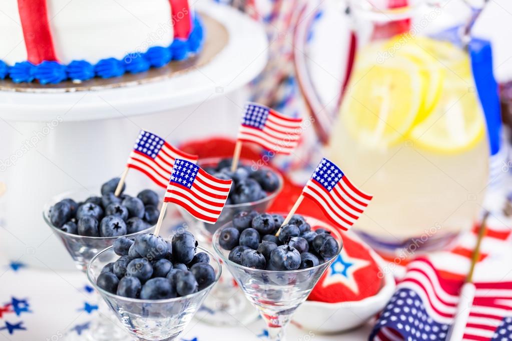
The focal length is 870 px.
How wide is the lemon slice at <383, 102> where the fingers would close on it (cm)?
about 6 cm
What's the real length of the martini glass at <227, 288>, longest dimension (cm)?
about 11 cm
What's farther from the viewpoint: the pile of blueberries at <274, 248> or the martini glass at <227, 288>?
the martini glass
